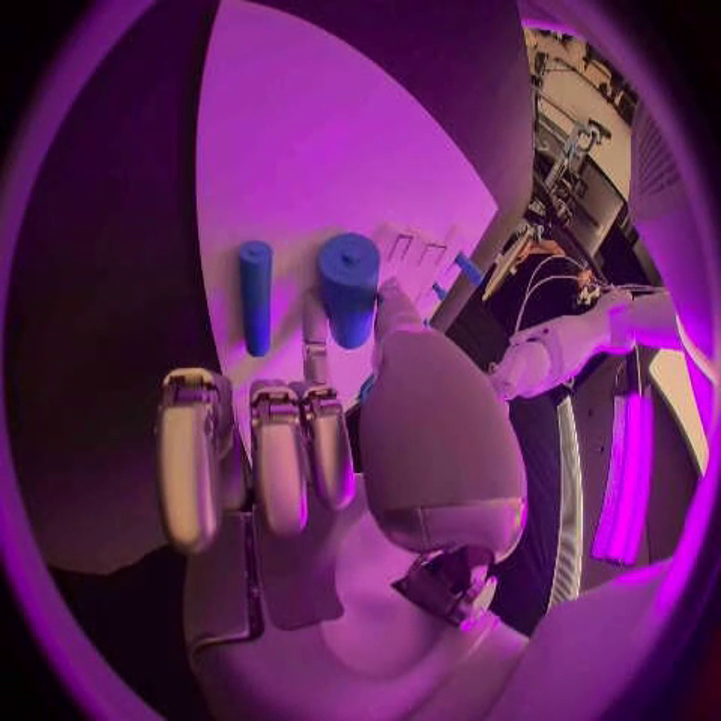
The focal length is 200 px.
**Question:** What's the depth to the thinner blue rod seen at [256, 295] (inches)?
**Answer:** around 3.0in

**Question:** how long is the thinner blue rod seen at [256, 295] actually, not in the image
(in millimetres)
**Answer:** around 47mm

